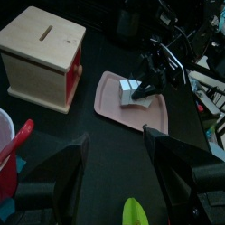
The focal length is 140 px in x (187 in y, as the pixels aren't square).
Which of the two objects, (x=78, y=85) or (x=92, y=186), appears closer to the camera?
(x=92, y=186)

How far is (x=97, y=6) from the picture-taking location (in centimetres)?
72.0

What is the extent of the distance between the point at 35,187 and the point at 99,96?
1.170 feet

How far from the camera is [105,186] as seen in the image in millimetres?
298

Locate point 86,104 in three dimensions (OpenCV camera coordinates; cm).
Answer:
(-7.4, -1.7, 40.3)

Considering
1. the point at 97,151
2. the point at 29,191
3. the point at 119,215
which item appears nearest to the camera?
the point at 29,191

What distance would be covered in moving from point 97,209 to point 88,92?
9.72 inches

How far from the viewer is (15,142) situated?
0.136 meters

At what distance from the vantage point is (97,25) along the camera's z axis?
66.7cm

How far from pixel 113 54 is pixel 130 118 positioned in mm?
253

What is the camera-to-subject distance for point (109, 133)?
37.0cm

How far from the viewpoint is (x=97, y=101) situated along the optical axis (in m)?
0.408

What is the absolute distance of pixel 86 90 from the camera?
1.415 ft

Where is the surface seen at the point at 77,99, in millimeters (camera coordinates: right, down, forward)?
(-100, -29, 406)

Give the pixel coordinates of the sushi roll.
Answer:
(125, 95)

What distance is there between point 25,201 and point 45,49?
288mm

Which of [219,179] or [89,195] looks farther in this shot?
[89,195]

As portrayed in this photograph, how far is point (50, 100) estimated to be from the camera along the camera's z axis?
35.4 cm
